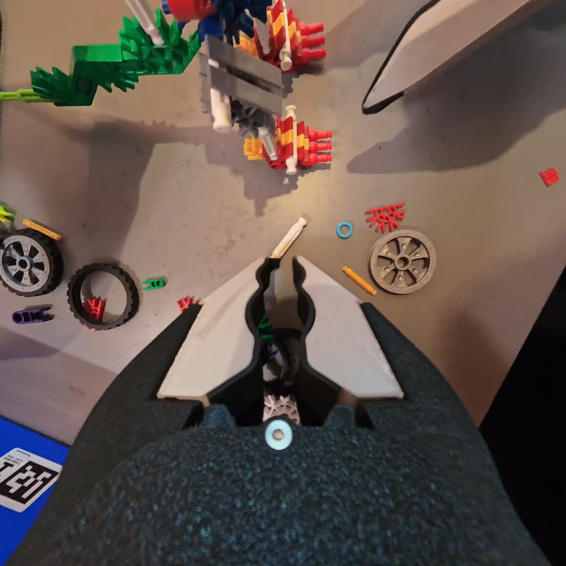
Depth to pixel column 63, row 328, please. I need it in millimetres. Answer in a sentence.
Pixel column 63, row 328 appears at a camera distance of 172 mm.
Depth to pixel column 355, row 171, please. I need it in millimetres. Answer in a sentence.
Pixel column 355, row 171 appears at a camera distance of 144 mm.
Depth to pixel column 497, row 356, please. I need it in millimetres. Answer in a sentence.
Pixel column 497, row 356 appears at a camera distance of 151 mm.
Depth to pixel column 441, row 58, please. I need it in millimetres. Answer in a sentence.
Pixel column 441, row 58 appears at a camera distance of 80 mm.
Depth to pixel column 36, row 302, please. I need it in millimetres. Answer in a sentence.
Pixel column 36, row 302 appears at a camera distance of 170 mm.
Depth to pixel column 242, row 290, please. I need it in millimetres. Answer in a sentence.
Pixel column 242, row 290 appears at a camera distance of 102 mm.
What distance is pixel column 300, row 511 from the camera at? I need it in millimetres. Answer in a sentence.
In this image, the depth of pixel column 300, row 511 is roughly 41 mm.
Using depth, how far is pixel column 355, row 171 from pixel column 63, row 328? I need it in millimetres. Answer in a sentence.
Pixel column 63, row 328 lies at a distance from pixel column 355, row 171 of about 228 mm.
